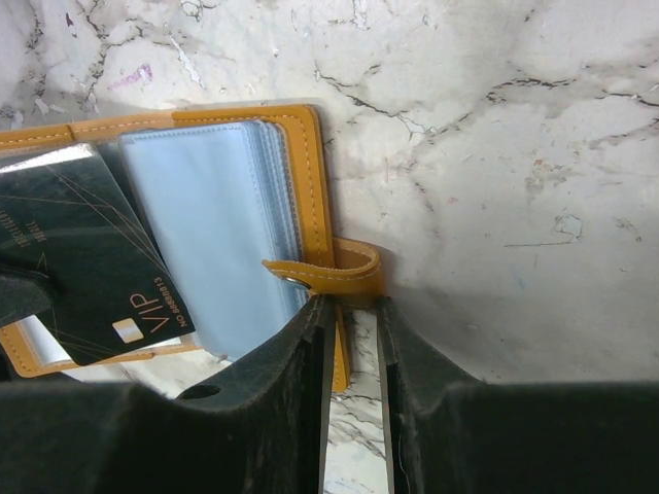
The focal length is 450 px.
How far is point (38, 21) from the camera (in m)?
0.169
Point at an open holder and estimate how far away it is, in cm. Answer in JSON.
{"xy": [314, 175], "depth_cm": 13.5}
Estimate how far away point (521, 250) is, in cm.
12.3
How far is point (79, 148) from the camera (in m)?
0.151
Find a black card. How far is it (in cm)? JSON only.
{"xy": [84, 258], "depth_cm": 16.5}
